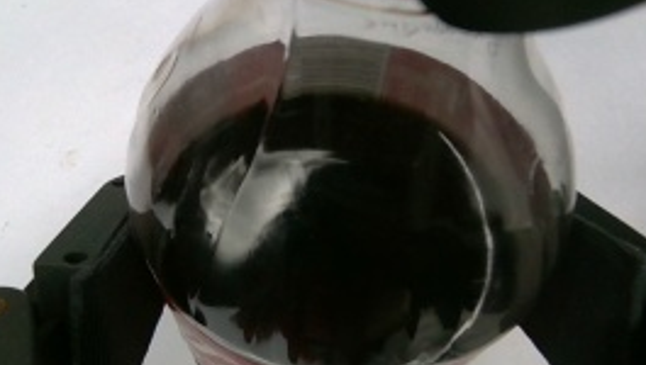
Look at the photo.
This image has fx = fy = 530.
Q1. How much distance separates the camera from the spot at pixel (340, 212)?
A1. 0.07 m.

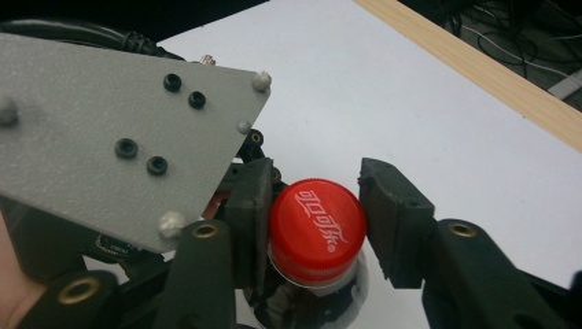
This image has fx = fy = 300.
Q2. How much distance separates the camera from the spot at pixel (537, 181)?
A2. 0.32 m.

